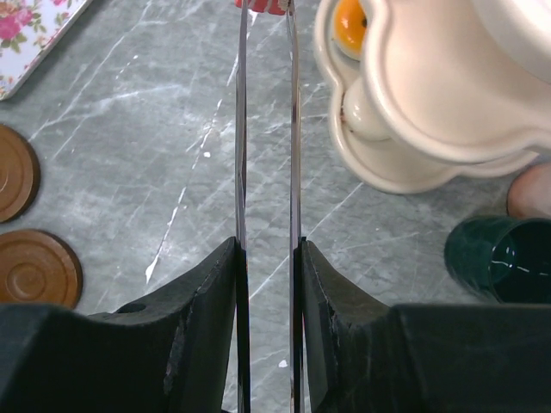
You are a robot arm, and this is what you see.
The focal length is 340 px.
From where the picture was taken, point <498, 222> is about 311mm away.
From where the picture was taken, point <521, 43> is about 126mm away.
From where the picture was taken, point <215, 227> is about 366mm away.
